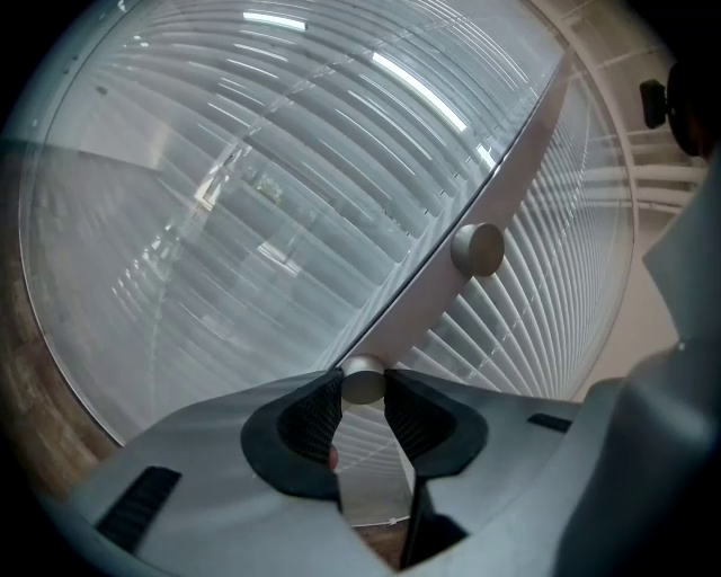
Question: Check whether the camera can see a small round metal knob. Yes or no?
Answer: Yes.

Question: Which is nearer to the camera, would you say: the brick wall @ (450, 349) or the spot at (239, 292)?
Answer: Brick wall not visible.

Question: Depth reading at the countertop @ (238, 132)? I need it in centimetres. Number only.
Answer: Countertop not found.

